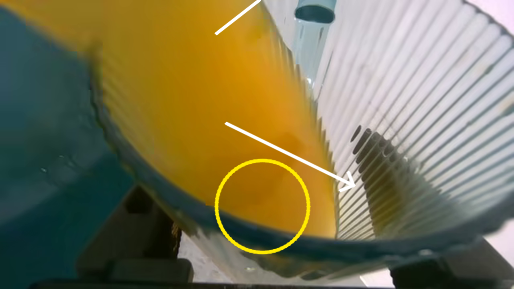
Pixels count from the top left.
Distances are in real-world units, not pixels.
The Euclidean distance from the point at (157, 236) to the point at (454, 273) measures 8.0 cm.
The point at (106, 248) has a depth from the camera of 6.7 cm.
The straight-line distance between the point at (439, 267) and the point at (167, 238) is 7.8 cm.
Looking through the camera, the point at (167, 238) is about 8.0 cm away.
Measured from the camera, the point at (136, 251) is 6.8 cm away.
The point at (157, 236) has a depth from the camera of 7.4 cm.
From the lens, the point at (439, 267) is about 7.0 cm away.
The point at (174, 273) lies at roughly 6.2 cm from the camera.
